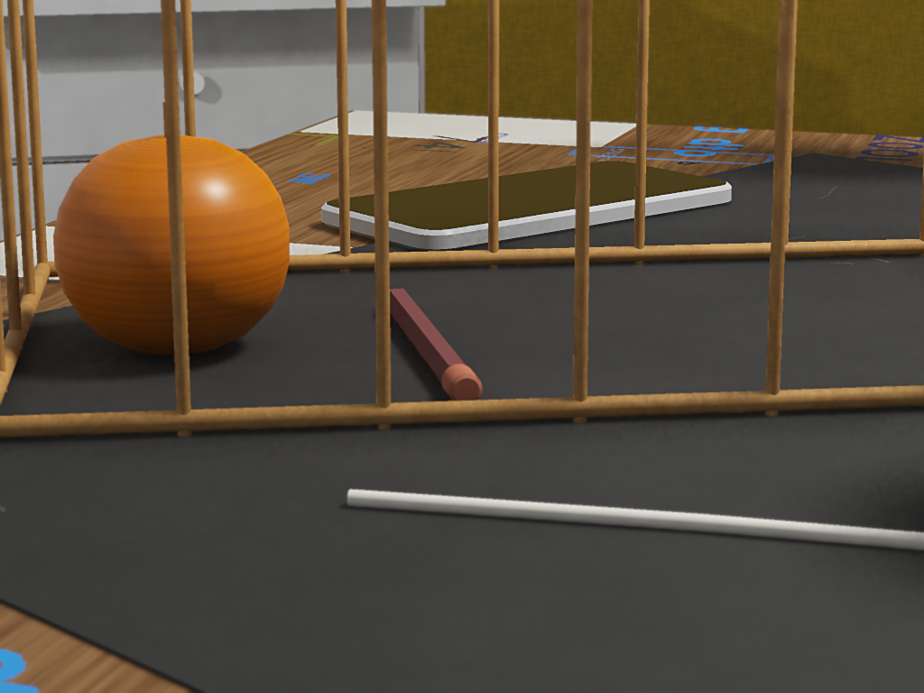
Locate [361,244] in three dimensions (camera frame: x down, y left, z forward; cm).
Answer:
(-3.7, 3.6, 75.1)

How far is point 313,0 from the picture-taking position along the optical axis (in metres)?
2.173

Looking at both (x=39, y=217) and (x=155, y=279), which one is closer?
(x=155, y=279)

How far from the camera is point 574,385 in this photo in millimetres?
530

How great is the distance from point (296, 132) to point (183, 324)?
1.644ft

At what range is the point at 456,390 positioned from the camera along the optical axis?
0.543 m

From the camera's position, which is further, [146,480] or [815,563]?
[146,480]

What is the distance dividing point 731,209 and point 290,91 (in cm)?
157.5

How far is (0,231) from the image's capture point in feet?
7.547

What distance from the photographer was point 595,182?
0.818 meters

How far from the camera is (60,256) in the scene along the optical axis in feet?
1.901

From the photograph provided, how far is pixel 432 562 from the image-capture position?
1.424 ft

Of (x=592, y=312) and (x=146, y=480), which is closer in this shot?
(x=146, y=480)

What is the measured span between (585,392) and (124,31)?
1828mm

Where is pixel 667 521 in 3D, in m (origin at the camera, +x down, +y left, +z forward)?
(0.038, -0.045, 0.452)

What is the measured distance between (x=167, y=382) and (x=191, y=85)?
145mm

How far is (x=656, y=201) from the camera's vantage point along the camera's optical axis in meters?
0.789

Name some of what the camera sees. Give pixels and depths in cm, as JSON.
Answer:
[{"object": "pencil", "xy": [434, 348], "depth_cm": 57.1}]
